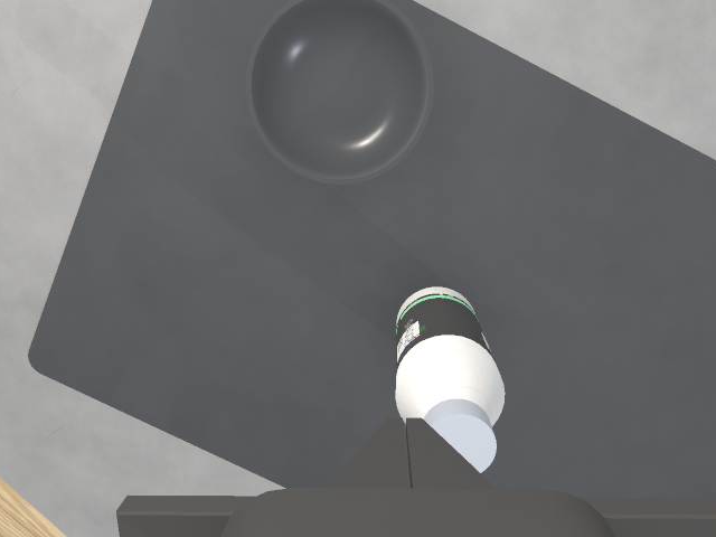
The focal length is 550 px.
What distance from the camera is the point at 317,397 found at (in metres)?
0.384

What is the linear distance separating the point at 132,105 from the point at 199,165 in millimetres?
54

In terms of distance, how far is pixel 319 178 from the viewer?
1.034ft

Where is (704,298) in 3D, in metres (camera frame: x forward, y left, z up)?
(0.348, -0.219, -0.019)

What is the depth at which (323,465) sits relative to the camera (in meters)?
0.397

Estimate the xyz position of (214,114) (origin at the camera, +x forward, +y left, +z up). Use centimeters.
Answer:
(34.2, 8.9, 9.5)

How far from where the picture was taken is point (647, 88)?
321mm

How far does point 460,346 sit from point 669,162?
0.601 feet

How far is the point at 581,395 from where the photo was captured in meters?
0.370

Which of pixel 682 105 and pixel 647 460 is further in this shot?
pixel 647 460

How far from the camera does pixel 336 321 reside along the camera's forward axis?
1.212 ft

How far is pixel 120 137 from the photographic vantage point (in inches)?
13.74

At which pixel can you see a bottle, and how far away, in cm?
(449, 373), 24.9 cm

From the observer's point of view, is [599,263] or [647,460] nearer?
[599,263]

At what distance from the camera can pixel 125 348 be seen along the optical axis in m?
0.385

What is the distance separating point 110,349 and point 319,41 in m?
0.249

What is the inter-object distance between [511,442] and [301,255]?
0.194 metres
